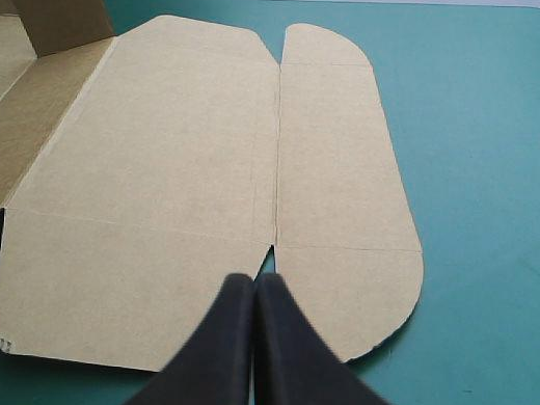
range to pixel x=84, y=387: 27.8 centimeters
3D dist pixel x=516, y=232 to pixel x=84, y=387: 30.2 centimeters
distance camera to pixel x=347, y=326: 31.0 centimeters
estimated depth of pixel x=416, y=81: 54.0 centimeters
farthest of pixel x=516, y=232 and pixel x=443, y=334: pixel x=516, y=232
